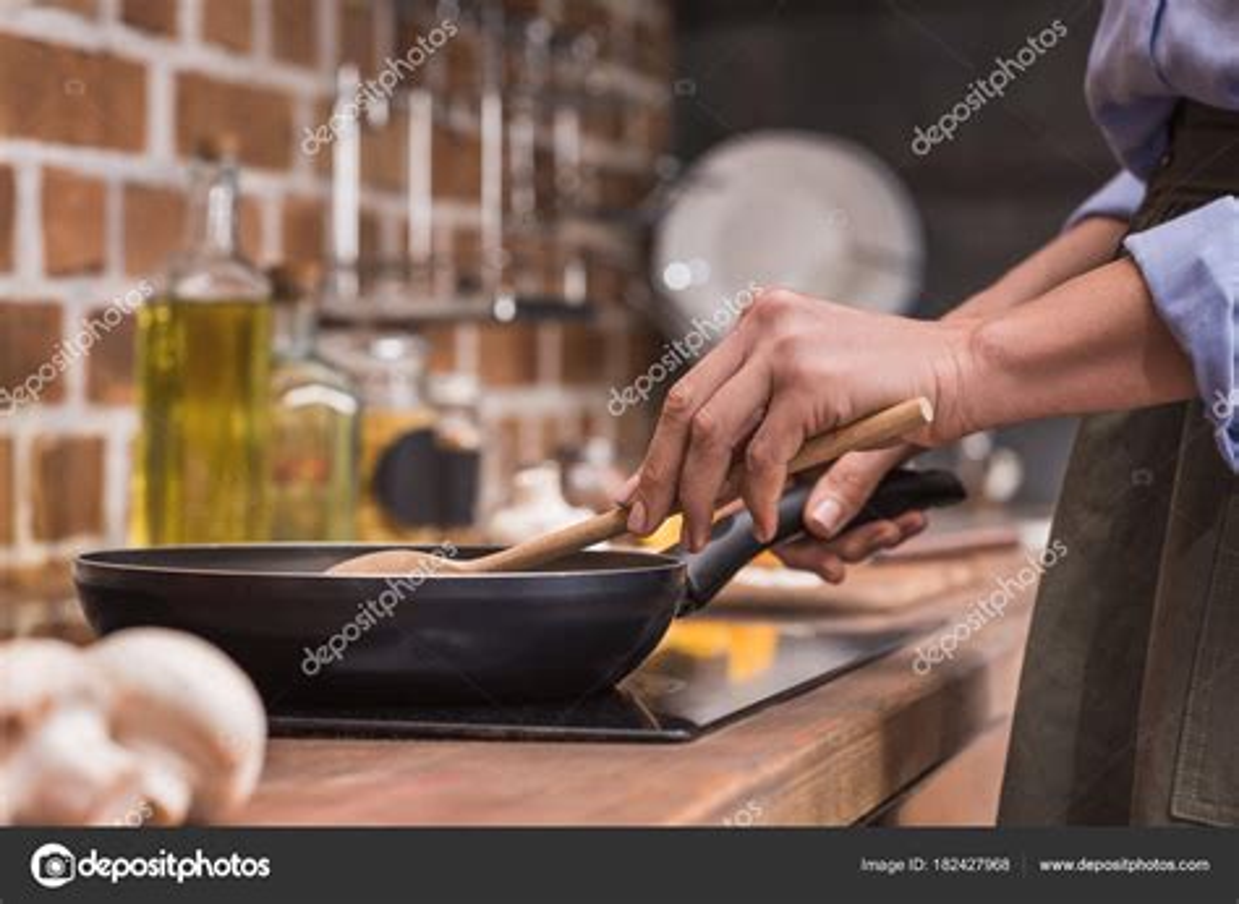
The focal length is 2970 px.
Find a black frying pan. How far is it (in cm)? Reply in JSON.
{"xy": [443, 612], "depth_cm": 113.8}
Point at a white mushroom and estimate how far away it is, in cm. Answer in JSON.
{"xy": [184, 722], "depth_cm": 94.5}
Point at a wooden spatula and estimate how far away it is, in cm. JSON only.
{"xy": [615, 518], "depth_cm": 119.7}
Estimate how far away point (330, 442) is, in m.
1.765
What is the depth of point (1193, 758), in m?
1.261
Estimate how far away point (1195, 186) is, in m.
1.332
